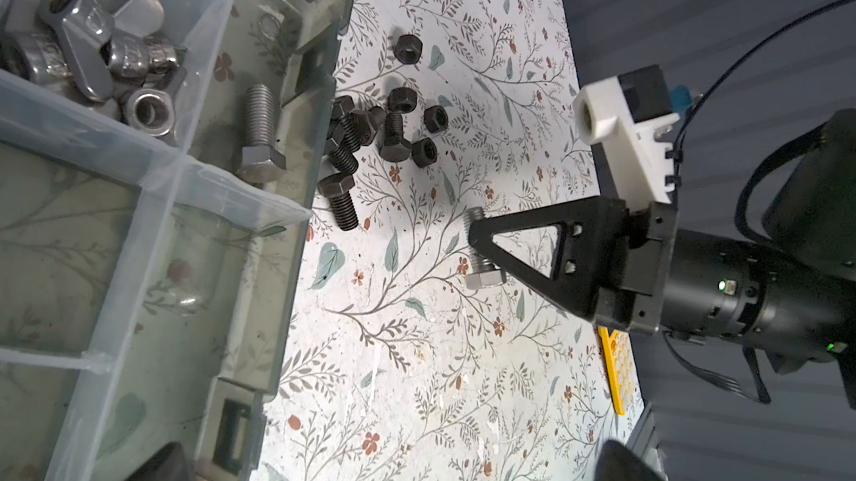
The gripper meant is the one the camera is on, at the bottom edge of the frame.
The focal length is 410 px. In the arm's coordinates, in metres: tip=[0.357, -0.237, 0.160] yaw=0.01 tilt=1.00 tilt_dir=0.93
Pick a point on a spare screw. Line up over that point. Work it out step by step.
Spare screw: at (258, 135)
Going straight down, the gripper lands at: (175, 409)
Error right in the picture ≈ 0.018 m
Error up in the picture ≈ 0.132 m
Picture right, in the arm's axes = (cos(yaw), sin(yaw)) = (cos(0.01), sin(0.01)) = (1.000, 0.010)
Picture up, in the arm's axes = (-sin(yaw), cos(yaw)) = (-0.010, 1.000)
Move = error right × picture right + error up × picture up = 0.018 × (1.000, 0.010) + 0.132 × (-0.010, 1.000) = (0.017, 0.132) m
New position = tip + move = (0.357, -0.237) + (0.017, 0.132) = (0.374, -0.105) m
Distance to move = √(0.017² + 0.132²) = 0.133 m
Lined up before the move (within 0.02 m)? 0.133 ≥ 0.02, so no
